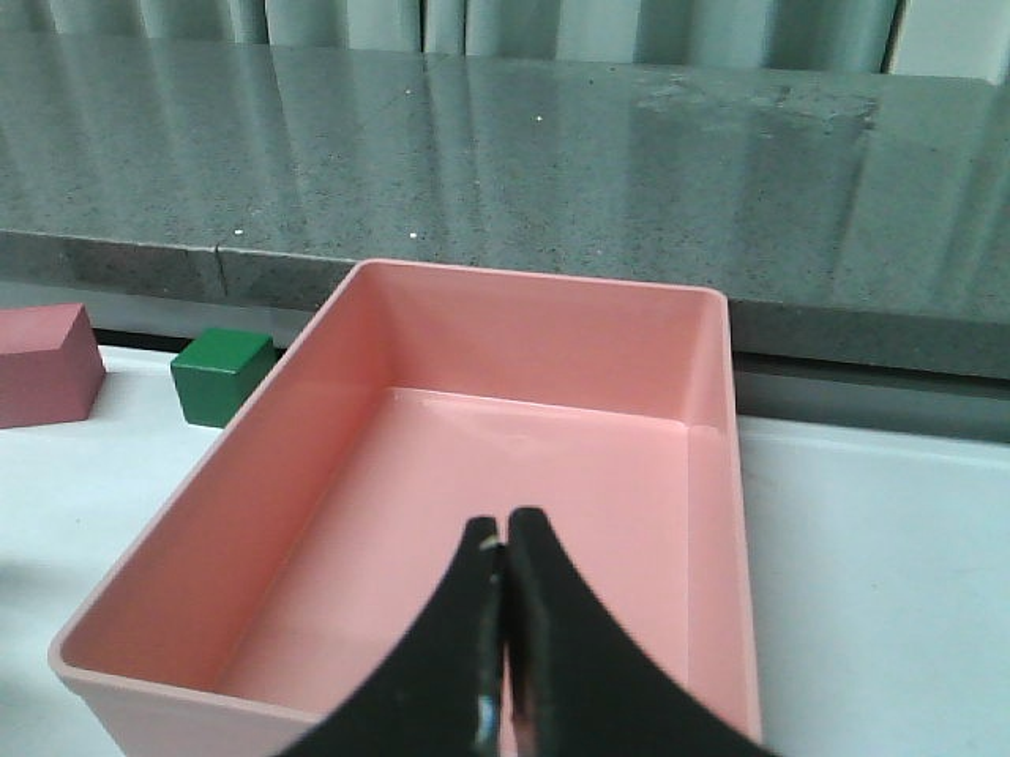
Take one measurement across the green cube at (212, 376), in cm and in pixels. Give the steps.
Real size ≈ 6.8 cm
Opposite edges: (183, 413), (247, 333)
Apparent size = √((247 - 183)² + (413 - 333)²) = 102 px
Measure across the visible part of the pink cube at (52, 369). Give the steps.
Real size ≈ 7.9 cm
Opposite edges: (52, 305), (52, 421)
Apparent size = 421 - 305 = 116 px
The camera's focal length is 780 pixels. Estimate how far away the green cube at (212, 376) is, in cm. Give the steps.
Distance from the camera = focal length × real size / apparent size = 780 × 6.8 / 102 = 52.0 cm
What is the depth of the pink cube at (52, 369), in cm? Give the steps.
Distance from the camera = focal length × real size / apparent size = 780 × 7.9 / 116 = 53.1 cm
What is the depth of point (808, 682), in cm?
37.7
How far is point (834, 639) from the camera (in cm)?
39.7
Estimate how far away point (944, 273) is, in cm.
53.4
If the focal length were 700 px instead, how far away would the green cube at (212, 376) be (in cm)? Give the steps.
Distance from the camera = focal length × real size / apparent size = 700 × 6.8 / 102 = 46.7 cm
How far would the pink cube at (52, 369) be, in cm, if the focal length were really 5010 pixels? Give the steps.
Distance from the camera = focal length × real size / apparent size = 5010 × 7.9 / 116 = 341.2 cm
